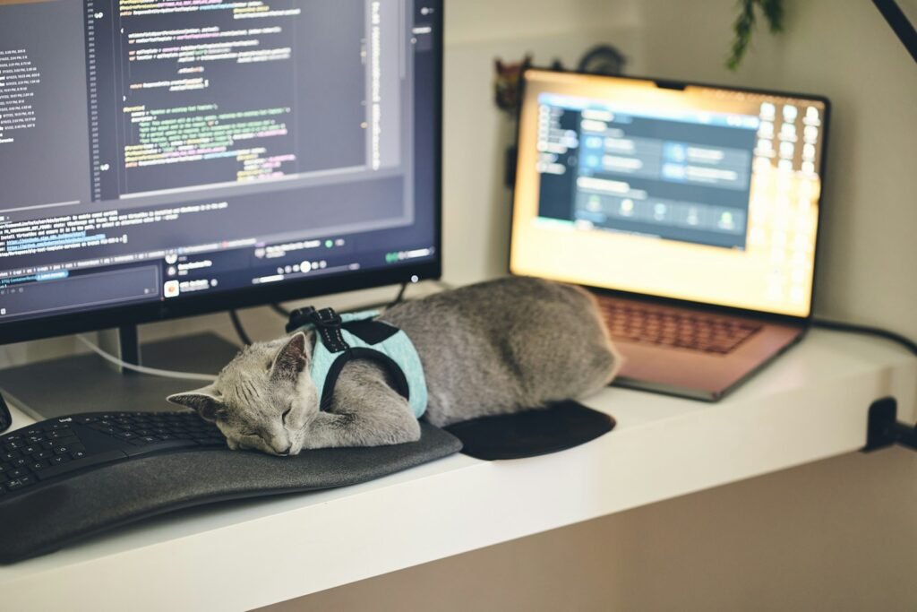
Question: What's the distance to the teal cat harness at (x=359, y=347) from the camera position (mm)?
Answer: 1467 mm.

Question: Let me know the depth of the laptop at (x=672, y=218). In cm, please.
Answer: 176.7 cm.

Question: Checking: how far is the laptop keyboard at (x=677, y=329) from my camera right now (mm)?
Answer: 1723 mm.

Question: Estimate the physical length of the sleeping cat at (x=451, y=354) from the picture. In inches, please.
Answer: 15.1 in.

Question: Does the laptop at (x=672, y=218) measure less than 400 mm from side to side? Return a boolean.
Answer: True

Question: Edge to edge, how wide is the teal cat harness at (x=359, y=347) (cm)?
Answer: 12.6 cm.

